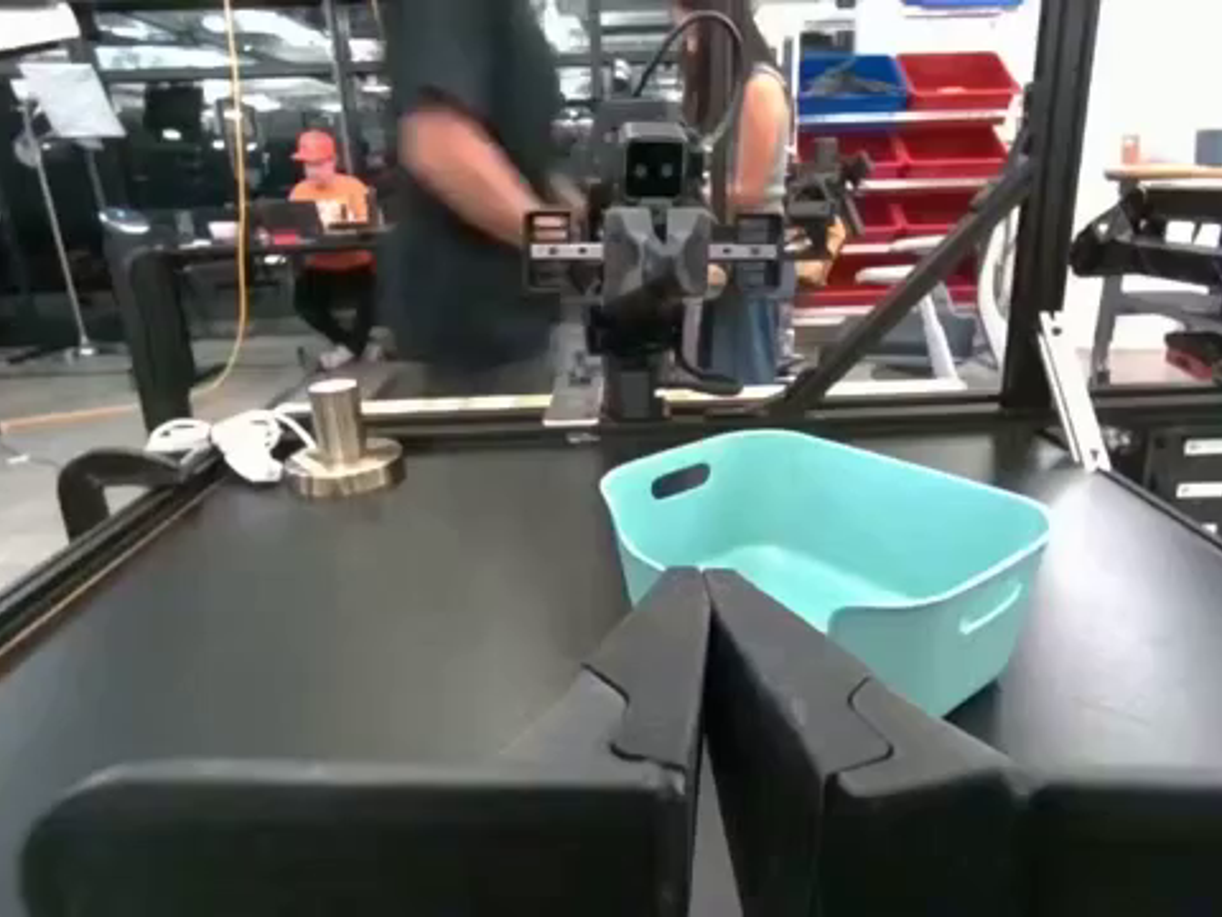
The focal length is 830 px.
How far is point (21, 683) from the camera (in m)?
0.463
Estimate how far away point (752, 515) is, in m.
0.574
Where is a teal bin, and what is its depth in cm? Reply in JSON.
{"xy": [894, 548], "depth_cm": 51.1}
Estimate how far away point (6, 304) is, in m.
3.995
